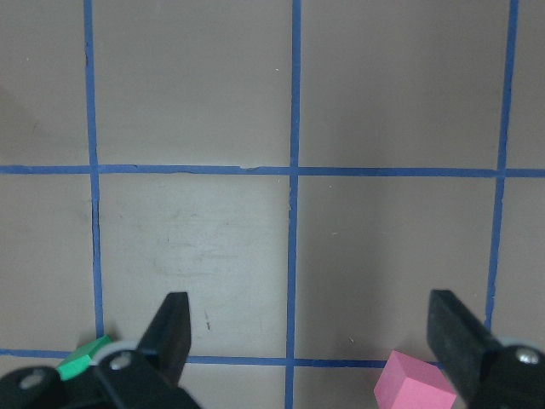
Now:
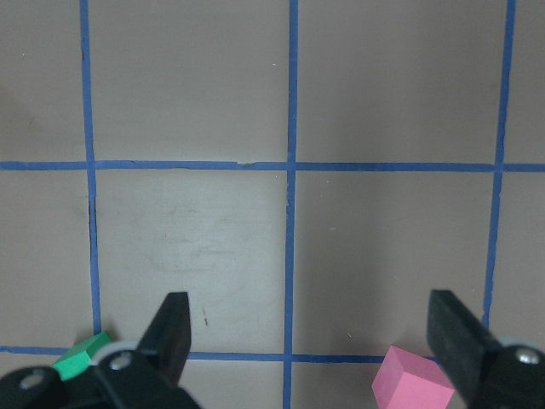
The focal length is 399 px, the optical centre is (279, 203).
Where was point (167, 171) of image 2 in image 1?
[170, 176]
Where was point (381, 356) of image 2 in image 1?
[383, 361]
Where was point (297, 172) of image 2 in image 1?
[299, 177]
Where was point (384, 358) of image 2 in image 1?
[386, 362]
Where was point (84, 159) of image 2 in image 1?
[88, 163]
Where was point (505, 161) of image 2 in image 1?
[507, 166]
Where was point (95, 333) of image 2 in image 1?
[98, 336]
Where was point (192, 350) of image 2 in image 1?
[194, 353]
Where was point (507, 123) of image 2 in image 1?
[509, 128]
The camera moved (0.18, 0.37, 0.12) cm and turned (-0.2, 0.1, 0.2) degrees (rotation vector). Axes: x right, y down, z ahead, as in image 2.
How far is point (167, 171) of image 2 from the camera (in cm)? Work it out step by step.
Same point in image 1: (170, 176)
Lens distortion: small
Without the rotation = (170, 176) rotated by (0.2, -0.1, -0.2) degrees = (169, 175)
Parallax in y = 175 − 171 = 4 px, too small to triangulate
Depth ≈ 47.3 cm
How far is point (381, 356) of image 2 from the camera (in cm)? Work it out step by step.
Same point in image 1: (383, 361)
Lens distortion: small
Without the rotation = (383, 361) rotated by (0.2, -0.1, -0.2) degrees = (383, 359)
Parallax in y = 359 − 356 = 3 px, too small to triangulate
Depth ≈ 49.3 cm
